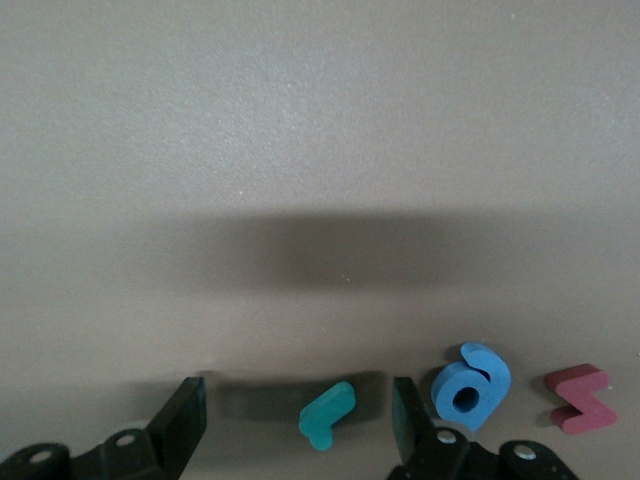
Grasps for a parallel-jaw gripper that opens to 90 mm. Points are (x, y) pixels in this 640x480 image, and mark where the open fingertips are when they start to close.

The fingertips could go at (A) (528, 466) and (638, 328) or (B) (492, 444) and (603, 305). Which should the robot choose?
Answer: A

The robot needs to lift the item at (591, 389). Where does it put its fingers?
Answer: [[523, 408], [628, 381]]

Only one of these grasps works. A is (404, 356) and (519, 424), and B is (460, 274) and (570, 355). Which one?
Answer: A

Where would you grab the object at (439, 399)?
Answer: [[424, 352], [512, 414]]

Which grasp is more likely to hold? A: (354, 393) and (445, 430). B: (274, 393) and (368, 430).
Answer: B

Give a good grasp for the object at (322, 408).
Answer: [[283, 387], [364, 427]]

